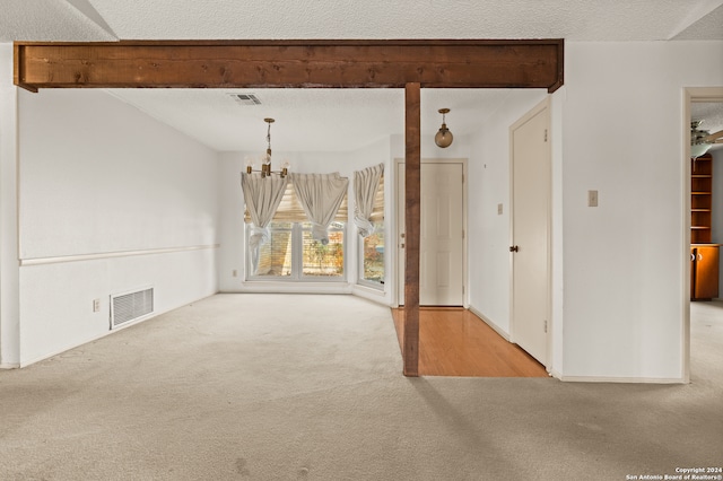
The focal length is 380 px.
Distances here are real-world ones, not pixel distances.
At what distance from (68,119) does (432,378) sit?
3814 millimetres

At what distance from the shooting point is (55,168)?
326 cm

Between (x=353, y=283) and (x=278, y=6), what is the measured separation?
4.43 m

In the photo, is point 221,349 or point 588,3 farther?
point 221,349

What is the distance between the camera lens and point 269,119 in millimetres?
4547

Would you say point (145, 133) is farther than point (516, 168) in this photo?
Yes

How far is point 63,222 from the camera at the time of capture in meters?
3.35

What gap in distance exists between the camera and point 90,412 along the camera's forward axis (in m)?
2.22

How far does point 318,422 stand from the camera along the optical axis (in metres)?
2.12

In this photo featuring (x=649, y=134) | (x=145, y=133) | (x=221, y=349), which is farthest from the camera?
(x=145, y=133)

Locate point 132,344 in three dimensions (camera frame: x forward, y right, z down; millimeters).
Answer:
(3539, -2127, 971)

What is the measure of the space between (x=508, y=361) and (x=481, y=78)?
2.25 metres

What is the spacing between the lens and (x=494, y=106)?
13.2 ft

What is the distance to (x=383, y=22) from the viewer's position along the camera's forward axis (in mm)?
2559

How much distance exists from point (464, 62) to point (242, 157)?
450 cm

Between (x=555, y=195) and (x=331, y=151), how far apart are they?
4.12 metres

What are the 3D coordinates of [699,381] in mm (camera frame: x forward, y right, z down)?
(2719, 2416, 1004)

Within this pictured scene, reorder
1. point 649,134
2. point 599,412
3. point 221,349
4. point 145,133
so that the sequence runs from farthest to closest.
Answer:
point 145,133 → point 221,349 → point 649,134 → point 599,412

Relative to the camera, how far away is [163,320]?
4488 millimetres

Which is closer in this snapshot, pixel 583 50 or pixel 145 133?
pixel 583 50

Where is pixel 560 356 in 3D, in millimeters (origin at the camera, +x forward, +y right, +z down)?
(2752, 1441, 837)

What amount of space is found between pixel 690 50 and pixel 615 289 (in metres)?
1.76

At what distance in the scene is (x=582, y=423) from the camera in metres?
2.12
